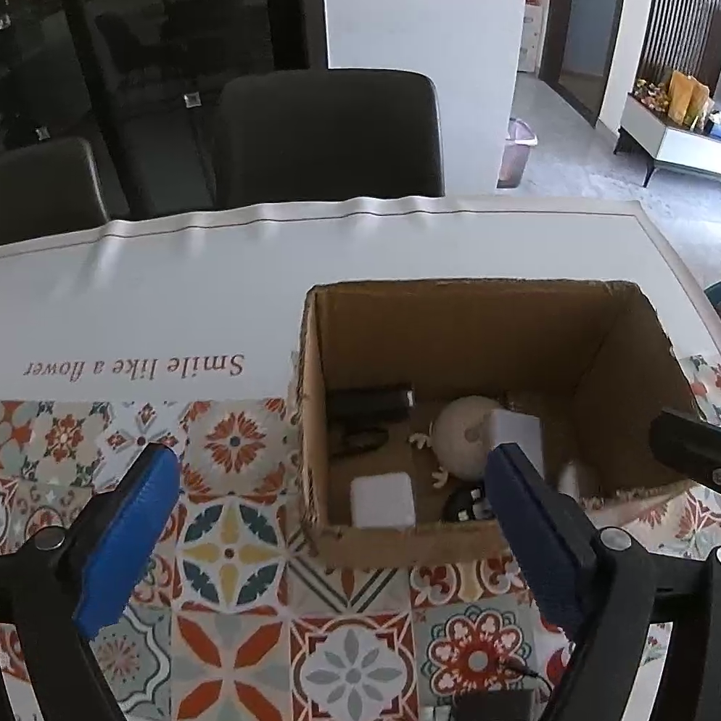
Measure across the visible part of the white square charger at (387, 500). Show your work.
Physical size ≈ 4.4 cm
Edges: (350, 505), (413, 498)
Apparent size = √((413 − 350)² + (505 − 498)²) = 63 px
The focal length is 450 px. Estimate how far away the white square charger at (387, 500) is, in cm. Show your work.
Depth = focal length × physical size / apparent size = 450 × 4.4 / 63 = 31.4 cm
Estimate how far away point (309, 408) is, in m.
0.243
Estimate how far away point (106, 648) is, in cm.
25.5
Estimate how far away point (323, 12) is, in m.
1.020
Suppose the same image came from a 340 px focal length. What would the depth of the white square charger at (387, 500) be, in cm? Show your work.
Depth = focal length × physical size / apparent size = 340 × 4.4 / 63 = 23.7 cm
